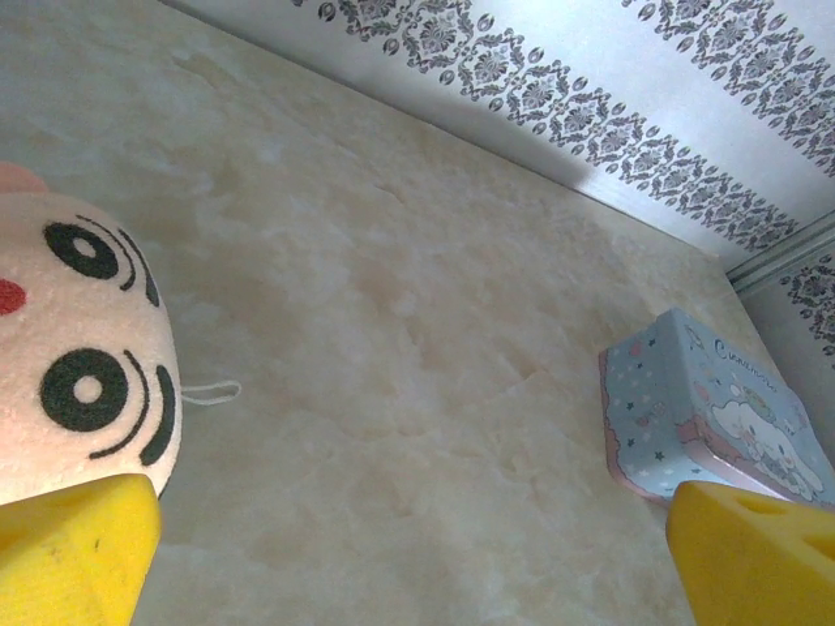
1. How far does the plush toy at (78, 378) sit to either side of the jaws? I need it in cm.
8.9 centimeters left
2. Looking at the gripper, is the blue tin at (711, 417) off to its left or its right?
right
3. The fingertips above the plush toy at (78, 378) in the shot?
no
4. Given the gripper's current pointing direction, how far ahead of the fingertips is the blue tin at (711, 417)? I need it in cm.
approximately 21.1 centimeters
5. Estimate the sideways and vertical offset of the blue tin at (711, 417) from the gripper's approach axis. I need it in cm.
20.2 centimeters right and 14.0 centimeters down
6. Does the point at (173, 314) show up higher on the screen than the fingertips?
yes
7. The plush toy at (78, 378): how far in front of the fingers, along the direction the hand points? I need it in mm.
approximately 45 millimeters
